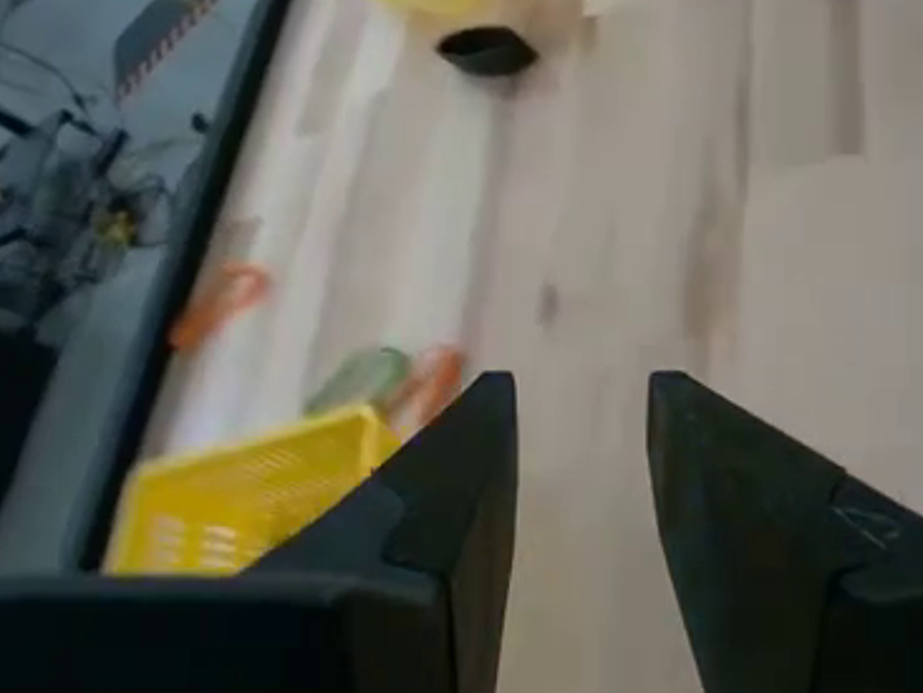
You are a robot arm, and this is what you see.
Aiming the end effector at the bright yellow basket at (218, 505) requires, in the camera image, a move down.
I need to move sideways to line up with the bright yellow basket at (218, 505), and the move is 144mm left.
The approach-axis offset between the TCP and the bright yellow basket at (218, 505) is 216mm.
